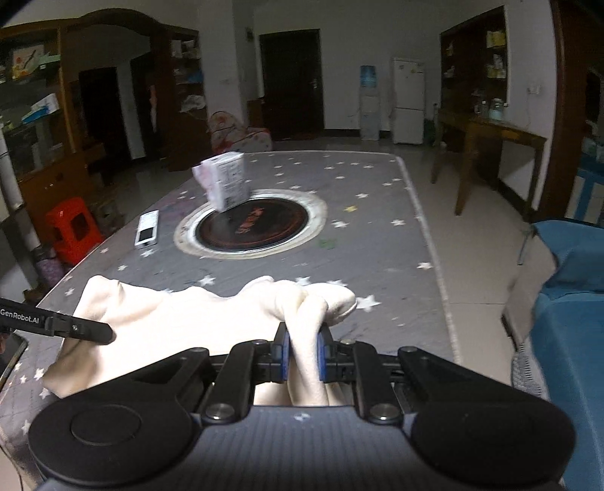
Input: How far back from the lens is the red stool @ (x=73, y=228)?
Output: 1.55 meters.
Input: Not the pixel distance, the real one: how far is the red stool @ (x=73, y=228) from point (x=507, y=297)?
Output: 2.84 meters.
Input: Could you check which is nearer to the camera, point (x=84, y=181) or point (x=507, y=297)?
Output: Point (x=507, y=297).
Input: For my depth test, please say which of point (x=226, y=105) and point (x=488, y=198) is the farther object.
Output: Point (x=226, y=105).
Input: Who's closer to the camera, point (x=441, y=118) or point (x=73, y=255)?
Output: Point (x=73, y=255).
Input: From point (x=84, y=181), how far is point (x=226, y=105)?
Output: 2.62 meters.
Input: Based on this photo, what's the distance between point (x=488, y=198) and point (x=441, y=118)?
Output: 0.91 meters.
